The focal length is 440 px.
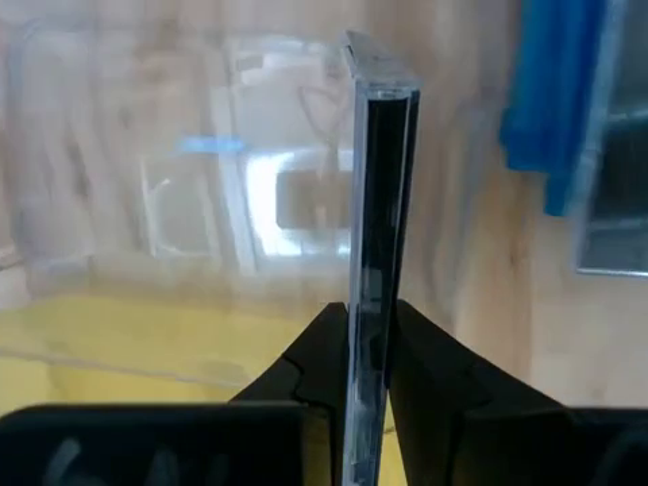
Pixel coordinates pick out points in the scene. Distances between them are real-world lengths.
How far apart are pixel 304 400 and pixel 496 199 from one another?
8.22 inches

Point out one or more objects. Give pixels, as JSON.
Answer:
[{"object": "clear jewel case", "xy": [382, 203]}]

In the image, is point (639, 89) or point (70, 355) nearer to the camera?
point (639, 89)

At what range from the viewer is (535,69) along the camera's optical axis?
0.20 metres

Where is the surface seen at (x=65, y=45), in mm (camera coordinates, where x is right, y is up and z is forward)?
(-141, 108, 239)

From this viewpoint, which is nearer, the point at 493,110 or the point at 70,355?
the point at 493,110

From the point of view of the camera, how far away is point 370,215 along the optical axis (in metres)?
0.08

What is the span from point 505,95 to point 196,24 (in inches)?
6.58

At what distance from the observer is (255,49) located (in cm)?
23.2

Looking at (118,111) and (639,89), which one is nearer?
(639,89)

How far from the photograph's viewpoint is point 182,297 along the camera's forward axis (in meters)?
0.27

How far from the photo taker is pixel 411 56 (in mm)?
227

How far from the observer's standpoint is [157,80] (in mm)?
240

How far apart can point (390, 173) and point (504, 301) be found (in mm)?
205

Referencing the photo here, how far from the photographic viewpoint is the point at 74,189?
10.10 inches

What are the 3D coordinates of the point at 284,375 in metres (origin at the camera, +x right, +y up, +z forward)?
(-0.006, -0.021, 0.067)

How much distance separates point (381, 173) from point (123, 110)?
218 millimetres

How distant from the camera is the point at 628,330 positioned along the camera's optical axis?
0.817 ft
